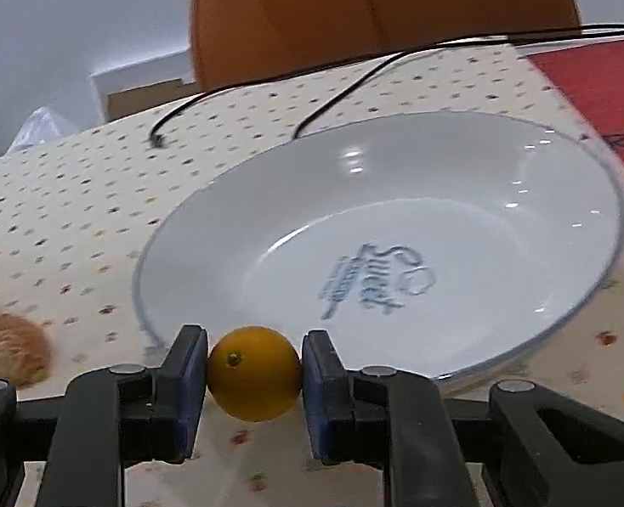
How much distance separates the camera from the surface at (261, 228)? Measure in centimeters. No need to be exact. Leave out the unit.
32

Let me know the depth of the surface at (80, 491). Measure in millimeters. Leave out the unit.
64

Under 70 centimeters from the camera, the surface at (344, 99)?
yes

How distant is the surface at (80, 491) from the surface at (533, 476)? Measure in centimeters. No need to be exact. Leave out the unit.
5

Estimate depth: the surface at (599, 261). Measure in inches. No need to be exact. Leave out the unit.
8

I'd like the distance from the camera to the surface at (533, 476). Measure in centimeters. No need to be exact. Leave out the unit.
7

